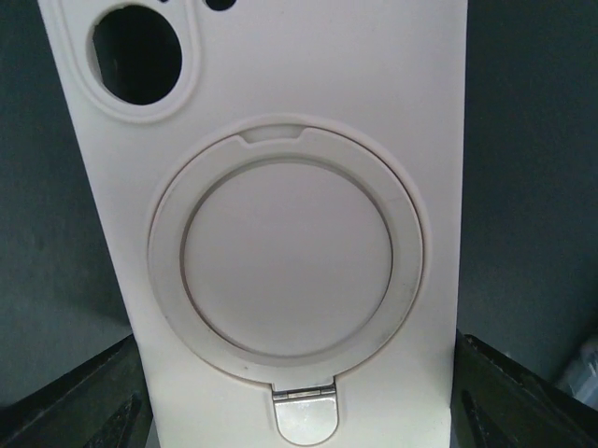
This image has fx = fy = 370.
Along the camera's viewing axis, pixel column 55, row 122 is 8 cm out.
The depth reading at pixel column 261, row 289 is 8 cm.
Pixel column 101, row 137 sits 7 cm from the camera.
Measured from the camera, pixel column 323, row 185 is 7 cm away.
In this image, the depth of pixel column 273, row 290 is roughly 8 cm.
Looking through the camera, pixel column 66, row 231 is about 9 cm away.
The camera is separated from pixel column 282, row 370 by 8 cm.
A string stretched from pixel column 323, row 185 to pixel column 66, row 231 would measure 7 cm.
